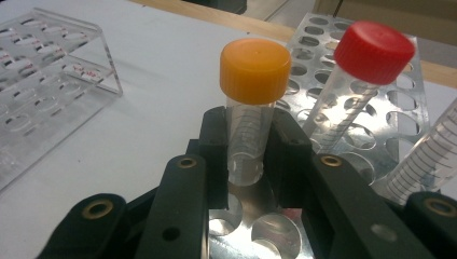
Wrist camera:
### Find the true width of the red cap. Measure in millimetres.
19

### Find the depth of the red cap. Measure in millimetres.
67

